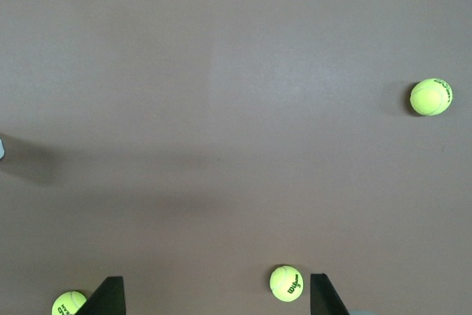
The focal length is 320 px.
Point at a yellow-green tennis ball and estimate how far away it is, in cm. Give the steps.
Location: (431, 95)
Endpoints: (431, 78), (431, 115)
Apparent size = 115 − 78 = 37 px
Actual size ≈ 6.6 cm
Depth = focal length × actual size ÷ apparent size = 320 × 6.6 ÷ 37 = 57.1 cm
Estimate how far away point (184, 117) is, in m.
0.628
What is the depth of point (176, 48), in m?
0.605
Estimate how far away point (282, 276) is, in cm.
63.5
